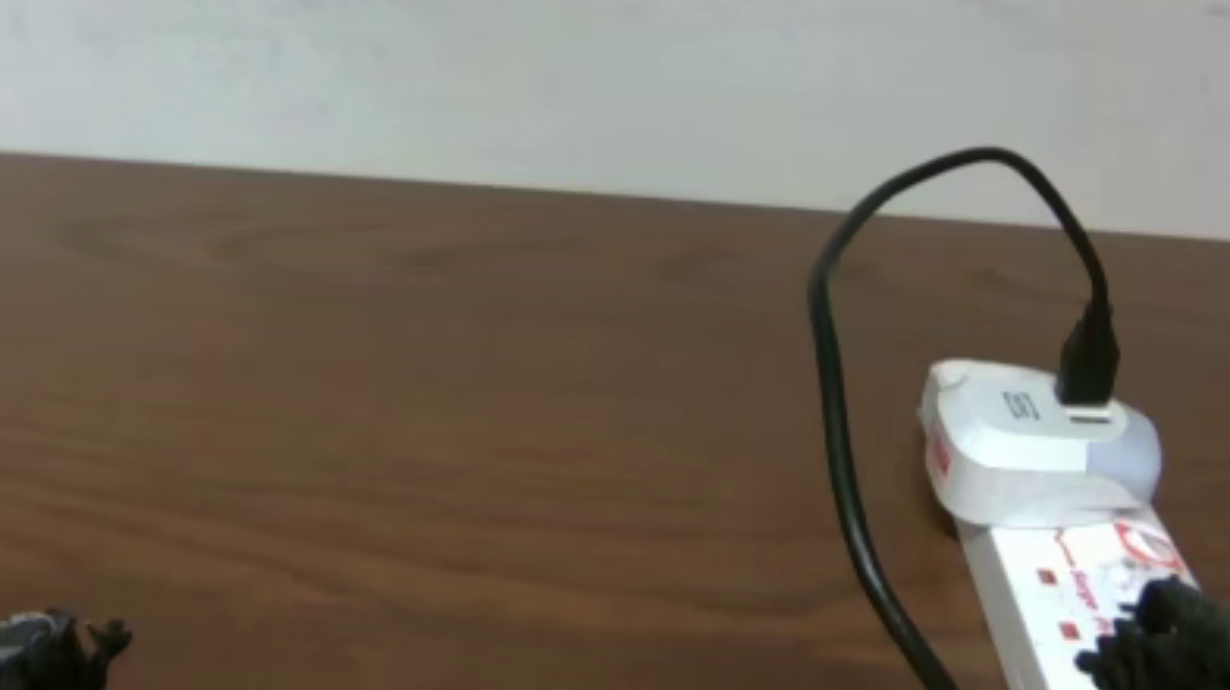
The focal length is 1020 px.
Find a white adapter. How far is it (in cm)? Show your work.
Location: (1043, 468)
Opposite edges: (993, 637), (1188, 567)
Apparent span = √((1188 − 993)² + (637 − 567)²) = 207 px
Real span ≈ 6.4 cm
Depth = focal length × real span / apparent span = 1020 × 6.4 / 207 = 31.5 cm
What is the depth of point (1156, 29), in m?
0.55
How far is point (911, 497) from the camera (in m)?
0.38
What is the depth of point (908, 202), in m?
0.61
